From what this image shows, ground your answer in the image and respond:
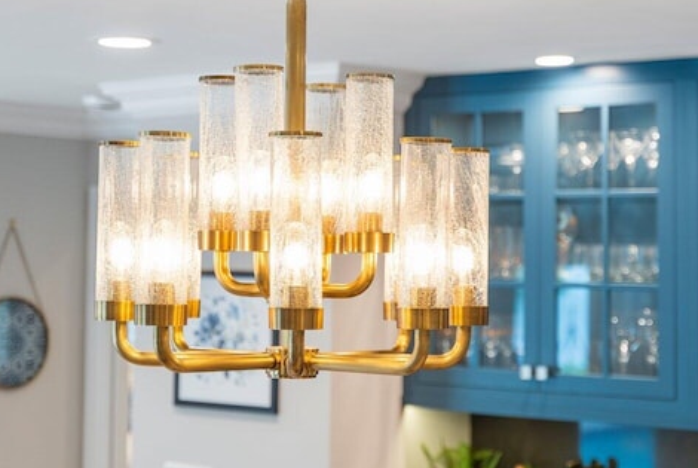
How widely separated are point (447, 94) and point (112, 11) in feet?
4.72

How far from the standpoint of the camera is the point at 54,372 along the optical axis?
5.60m

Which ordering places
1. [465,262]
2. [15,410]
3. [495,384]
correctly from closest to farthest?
[465,262], [495,384], [15,410]

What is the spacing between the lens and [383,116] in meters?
2.34

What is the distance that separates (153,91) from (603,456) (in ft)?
6.37

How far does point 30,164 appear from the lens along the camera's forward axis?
5.48 metres

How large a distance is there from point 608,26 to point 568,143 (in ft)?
2.63

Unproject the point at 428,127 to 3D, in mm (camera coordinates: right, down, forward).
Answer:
(256, -344, 4491)

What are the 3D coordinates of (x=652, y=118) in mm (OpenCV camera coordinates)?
(896, -342, 4101)

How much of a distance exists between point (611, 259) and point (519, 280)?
32cm

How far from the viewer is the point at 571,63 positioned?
4.14m

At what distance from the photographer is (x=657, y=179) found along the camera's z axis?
13.4ft

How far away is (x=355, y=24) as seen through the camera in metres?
3.49

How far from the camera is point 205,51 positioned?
3.97 meters

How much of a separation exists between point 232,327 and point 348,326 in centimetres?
50

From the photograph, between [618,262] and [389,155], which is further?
[618,262]

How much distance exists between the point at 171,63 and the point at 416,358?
225 centimetres

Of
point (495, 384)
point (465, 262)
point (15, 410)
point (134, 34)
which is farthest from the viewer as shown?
point (15, 410)

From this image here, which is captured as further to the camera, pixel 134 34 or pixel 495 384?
pixel 495 384

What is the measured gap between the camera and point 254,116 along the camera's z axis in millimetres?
2318

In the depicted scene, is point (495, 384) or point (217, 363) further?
point (495, 384)

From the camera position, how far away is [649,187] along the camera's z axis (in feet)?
13.5

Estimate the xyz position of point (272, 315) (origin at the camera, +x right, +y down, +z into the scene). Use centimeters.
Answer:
(-12, 13, 219)
